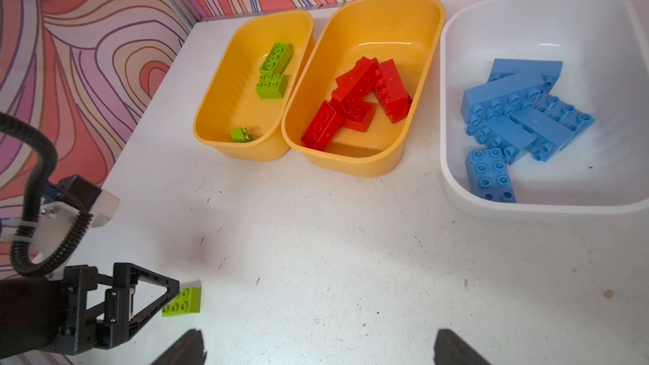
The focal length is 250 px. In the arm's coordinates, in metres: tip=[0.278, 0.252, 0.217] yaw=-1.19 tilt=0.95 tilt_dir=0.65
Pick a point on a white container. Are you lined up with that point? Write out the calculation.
White container: pixel (610, 94)
Spot straight below the gripper: (378, 331)
Error right in the picture ~ 0.256 m
Error up in the picture ~ 0.203 m
Picture right, in the arm's axes = (cos(yaw), sin(yaw)) = (cos(-1.19), sin(-1.19)) = (0.372, -0.928)
Picture up, in the arm's axes = (-sin(yaw), cos(yaw)) = (0.928, 0.372)
Move = error right * picture right + error up * picture up = 0.256 * (0.372, -0.928) + 0.203 * (0.928, 0.372) = (0.284, -0.162) m
Goal = tip + move = (0.278, 0.252) + (0.284, -0.162) = (0.562, 0.090) m
Distance to move = sqrt(0.284**2 + (-0.162)**2) = 0.327 m
Lined up (within 0.02 m)? 0.327 >= 0.02, so no
